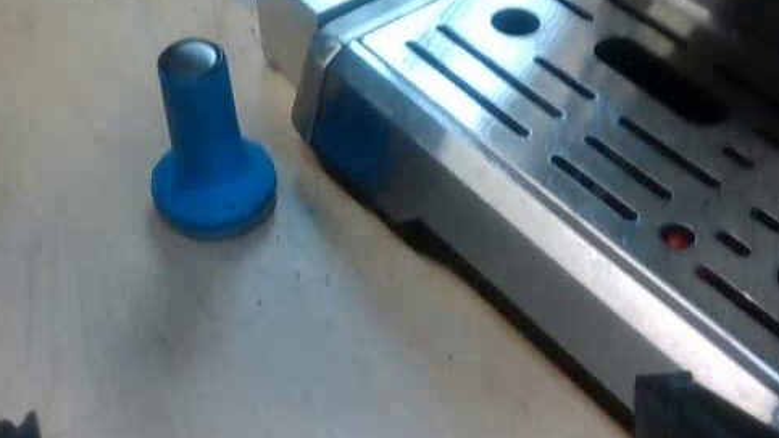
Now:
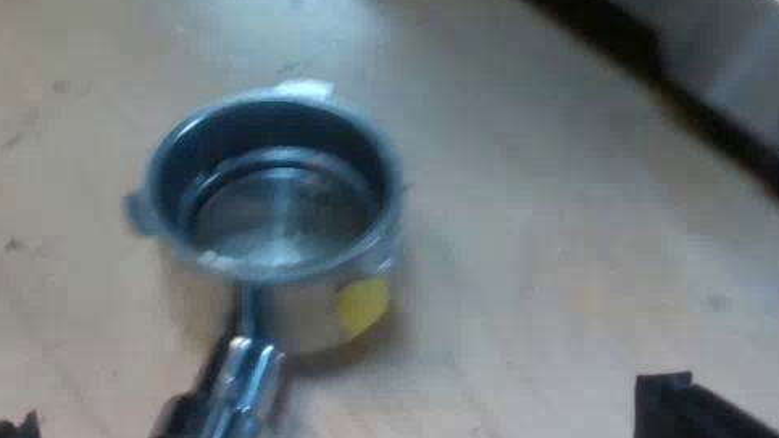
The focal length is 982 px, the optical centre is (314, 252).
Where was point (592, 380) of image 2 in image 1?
out of view
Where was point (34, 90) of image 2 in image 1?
out of view
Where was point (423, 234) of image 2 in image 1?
out of view
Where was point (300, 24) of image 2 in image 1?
out of view
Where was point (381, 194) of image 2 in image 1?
out of view
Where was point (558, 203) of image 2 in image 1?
out of view
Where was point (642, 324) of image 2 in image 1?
out of view
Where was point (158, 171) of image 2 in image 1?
out of view
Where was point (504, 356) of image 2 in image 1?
out of view
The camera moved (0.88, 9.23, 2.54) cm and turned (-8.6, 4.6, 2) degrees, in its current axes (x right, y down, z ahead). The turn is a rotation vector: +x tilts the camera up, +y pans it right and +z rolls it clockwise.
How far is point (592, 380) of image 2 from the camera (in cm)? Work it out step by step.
Match in image 1: out of view, so can't triangulate
Depth by eye ≈ 23.6 cm
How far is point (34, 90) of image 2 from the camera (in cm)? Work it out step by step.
Match in image 1: out of view, so can't triangulate
Depth by eye ≈ 29.1 cm
